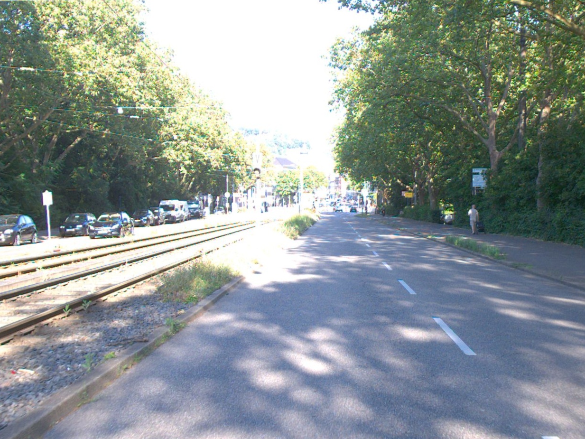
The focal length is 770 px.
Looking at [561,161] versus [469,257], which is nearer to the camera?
[469,257]

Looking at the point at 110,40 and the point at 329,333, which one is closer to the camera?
the point at 329,333

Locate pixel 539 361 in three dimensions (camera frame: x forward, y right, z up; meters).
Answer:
(8.00, 2.62, -1.44)

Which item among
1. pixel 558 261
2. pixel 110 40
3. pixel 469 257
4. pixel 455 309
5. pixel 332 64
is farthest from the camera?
pixel 110 40

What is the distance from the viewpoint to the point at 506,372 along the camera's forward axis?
7470mm

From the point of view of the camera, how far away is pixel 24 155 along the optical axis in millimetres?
60275

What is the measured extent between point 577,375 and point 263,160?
20123mm

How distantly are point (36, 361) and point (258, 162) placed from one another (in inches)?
753

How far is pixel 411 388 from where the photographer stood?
22.3 feet

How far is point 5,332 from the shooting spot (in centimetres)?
894

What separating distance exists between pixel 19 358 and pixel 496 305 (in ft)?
25.8

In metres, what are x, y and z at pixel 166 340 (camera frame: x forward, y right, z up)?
(8.89, -1.43, -1.32)

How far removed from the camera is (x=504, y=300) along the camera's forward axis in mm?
13684

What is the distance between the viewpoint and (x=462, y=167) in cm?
5505

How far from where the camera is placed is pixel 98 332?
31.6 feet

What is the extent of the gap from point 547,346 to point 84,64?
147ft

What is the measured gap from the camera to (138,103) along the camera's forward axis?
198 feet

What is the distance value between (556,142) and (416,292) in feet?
65.9

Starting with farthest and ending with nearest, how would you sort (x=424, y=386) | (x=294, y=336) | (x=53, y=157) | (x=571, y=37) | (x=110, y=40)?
(x=53, y=157)
(x=110, y=40)
(x=571, y=37)
(x=294, y=336)
(x=424, y=386)

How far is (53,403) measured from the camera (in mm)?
5921

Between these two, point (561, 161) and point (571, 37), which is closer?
point (571, 37)

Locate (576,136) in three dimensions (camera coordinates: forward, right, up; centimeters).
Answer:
(2925, 1110, 309)

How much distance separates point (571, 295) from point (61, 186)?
5939 cm
